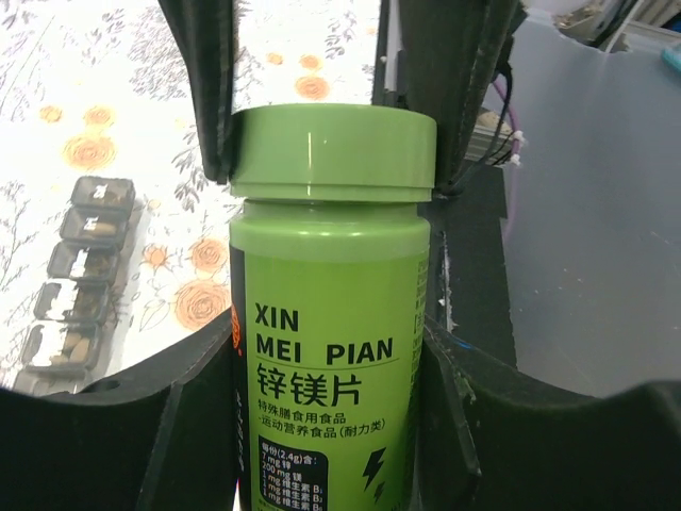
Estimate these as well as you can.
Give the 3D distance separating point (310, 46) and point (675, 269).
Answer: 44.1 centimetres.
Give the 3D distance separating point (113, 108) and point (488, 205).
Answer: 35.8 centimetres.
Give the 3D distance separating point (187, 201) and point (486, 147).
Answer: 30.3 centimetres.
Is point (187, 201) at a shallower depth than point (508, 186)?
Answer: Yes.
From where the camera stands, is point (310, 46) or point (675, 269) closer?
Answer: Point (675, 269).
